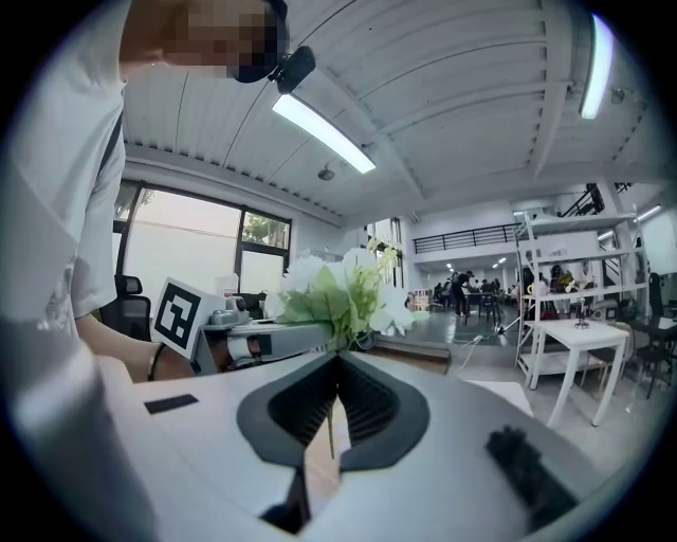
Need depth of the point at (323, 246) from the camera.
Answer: Approx. 3319 millimetres.
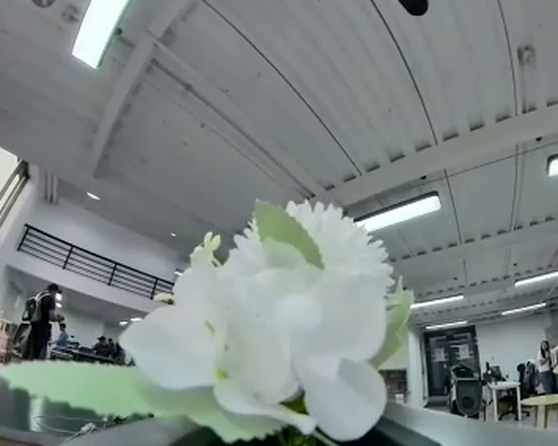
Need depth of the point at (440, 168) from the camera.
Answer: Approx. 1752 millimetres.
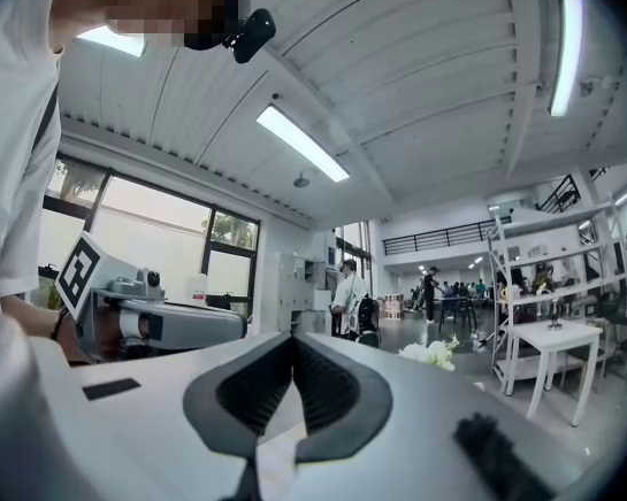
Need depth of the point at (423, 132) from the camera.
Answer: Approx. 1609 millimetres.
